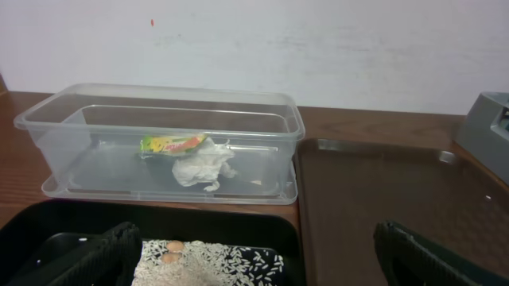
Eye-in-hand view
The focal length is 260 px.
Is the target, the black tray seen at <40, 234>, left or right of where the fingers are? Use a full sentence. The black tray seen at <40, 234> is positioned to the gripper's left.
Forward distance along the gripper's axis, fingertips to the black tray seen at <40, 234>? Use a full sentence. Along where the gripper points, the separation between its tips and the black tray seen at <40, 234> is 12.4cm.
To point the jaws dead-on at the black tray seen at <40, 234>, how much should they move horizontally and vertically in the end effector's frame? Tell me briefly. Move 22.2cm left and 12.8cm down.
